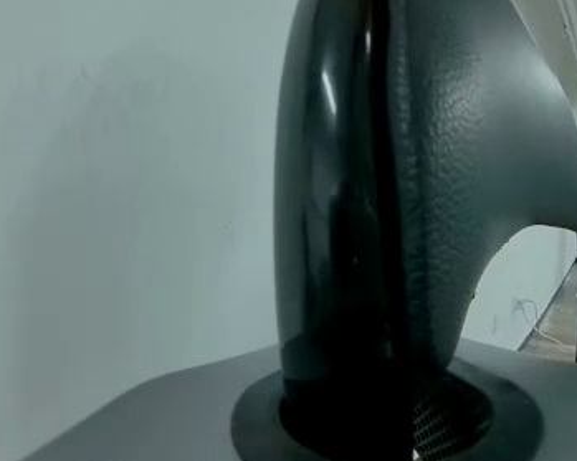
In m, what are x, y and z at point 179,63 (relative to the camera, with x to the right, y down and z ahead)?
(-0.143, -0.191, 0.271)

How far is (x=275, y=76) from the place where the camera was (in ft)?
1.050

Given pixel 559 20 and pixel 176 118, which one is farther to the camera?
pixel 559 20

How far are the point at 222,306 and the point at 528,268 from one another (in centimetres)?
124.0

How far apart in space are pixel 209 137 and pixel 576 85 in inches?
172.38

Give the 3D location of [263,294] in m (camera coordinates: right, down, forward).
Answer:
(-0.034, 0.084, 0.337)

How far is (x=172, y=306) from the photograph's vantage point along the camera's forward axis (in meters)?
0.294

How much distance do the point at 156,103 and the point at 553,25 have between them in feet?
11.041

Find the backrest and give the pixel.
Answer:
(410, 151)

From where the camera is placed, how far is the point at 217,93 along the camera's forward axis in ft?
0.967

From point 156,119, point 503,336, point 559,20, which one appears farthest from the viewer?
point 559,20

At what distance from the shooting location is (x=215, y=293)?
1.030 feet

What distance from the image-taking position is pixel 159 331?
28.8 cm

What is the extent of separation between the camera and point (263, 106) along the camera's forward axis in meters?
0.320

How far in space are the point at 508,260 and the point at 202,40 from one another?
41.33 inches

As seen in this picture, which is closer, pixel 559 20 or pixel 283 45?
pixel 283 45

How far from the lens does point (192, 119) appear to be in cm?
28.7

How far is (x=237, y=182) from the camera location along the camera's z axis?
12.53 inches
